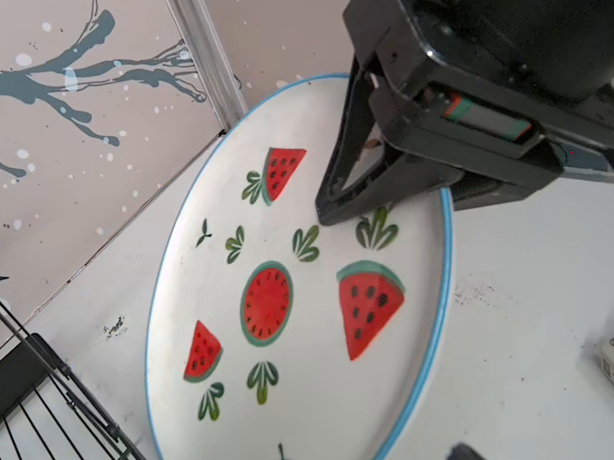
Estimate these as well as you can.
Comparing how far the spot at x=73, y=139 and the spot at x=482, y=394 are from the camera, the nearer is the spot at x=482, y=394.
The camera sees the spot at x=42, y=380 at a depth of 42.9 centimetres.
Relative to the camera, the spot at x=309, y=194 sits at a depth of 24.2 centimetres.
